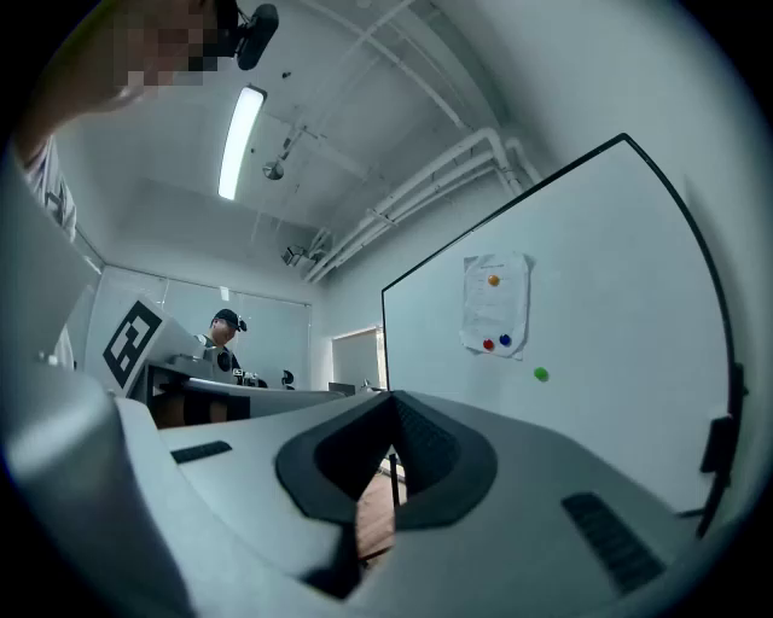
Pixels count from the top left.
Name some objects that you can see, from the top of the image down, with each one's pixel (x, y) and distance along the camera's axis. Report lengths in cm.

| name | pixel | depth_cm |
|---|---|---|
| white pipe | [430, 193] | 162.4 |
| white pipe | [395, 196] | 164.8 |
| white paper sheet | [495, 285] | 49.3 |

